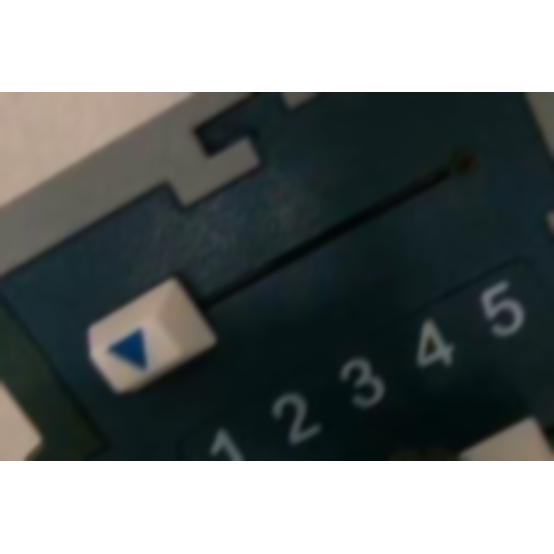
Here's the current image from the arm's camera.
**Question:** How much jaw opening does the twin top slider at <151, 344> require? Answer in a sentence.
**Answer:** The span of the twin top slider at <151, 344> from edge to edge is 1.9 centimetres.

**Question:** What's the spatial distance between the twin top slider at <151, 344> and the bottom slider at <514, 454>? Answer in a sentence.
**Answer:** The real-world distance between the twin top slider at <151, 344> and the bottom slider at <514, 454> is approximately 7.0 centimetres.

